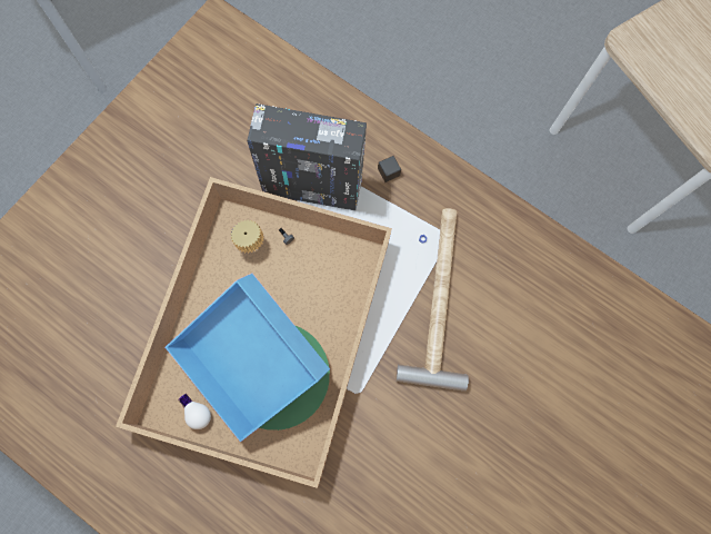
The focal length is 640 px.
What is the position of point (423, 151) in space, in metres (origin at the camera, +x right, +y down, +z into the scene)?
(0.120, -0.201, 1.126)

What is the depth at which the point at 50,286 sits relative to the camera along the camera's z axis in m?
1.05

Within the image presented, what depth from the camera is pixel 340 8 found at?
2.08 metres

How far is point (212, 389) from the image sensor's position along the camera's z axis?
3.124 feet

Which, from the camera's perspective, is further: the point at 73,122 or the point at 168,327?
the point at 73,122

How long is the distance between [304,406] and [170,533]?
0.881 ft

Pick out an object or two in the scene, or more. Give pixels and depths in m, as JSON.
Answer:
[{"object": "hammer", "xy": [438, 319], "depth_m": 1.021}, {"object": "block", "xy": [389, 168], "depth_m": 1.084}, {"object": "bulb", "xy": [194, 413], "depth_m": 0.956}, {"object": "box", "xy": [308, 156], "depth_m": 0.913}]

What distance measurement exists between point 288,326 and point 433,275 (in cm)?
28.9

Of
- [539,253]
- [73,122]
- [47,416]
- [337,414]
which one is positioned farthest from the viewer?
[73,122]

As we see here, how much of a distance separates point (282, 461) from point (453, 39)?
5.097 ft

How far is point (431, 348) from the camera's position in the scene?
101.0 cm

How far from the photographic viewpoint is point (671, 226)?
191.2 centimetres

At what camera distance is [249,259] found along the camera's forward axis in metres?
1.06

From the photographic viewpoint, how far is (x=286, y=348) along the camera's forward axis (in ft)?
3.02

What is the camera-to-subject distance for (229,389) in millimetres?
967

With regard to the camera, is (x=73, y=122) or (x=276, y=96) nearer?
(x=276, y=96)

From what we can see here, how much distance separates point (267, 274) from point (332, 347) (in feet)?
0.53

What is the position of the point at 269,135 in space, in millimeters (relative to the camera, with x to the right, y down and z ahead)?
(-121, -185, 903)
